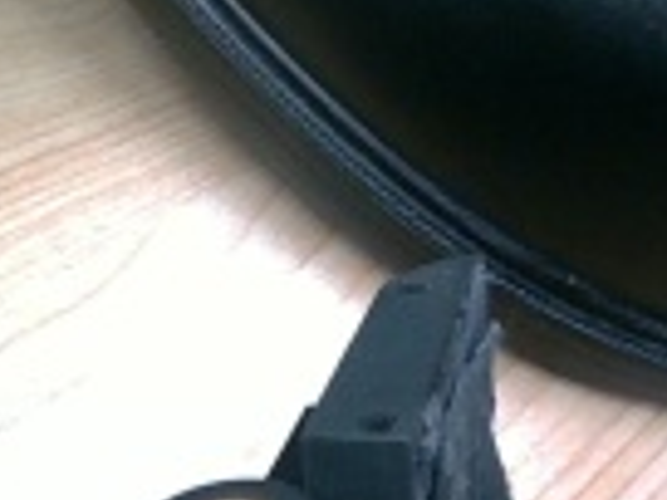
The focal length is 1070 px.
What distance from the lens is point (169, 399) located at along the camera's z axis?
15.5cm

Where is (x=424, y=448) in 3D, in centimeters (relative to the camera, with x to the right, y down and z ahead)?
(0.7, 1.4, 7.7)

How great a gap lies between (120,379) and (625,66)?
8.1 cm

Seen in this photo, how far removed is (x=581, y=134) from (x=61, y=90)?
8.2 centimetres

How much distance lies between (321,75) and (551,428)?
0.062 m

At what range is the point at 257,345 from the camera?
0.161 meters

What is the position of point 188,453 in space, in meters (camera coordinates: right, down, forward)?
(-0.019, 0.028, 0.152)

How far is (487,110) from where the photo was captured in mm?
145

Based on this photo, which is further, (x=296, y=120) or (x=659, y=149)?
(x=296, y=120)

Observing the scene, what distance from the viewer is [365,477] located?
0.075m

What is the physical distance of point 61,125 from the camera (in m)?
0.175

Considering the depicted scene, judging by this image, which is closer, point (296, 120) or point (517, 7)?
point (517, 7)

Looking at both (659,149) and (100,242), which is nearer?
(659,149)

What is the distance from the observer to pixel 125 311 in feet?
0.528

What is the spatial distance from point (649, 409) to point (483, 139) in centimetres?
5.2

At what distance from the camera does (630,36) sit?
0.441ft

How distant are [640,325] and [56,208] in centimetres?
8.6

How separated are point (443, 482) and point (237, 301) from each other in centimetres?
8.4

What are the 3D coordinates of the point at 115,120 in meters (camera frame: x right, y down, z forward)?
(-0.032, -0.019, 0.176)

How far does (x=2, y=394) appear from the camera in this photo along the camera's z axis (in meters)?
0.153

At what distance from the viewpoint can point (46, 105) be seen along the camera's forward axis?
17.6 centimetres
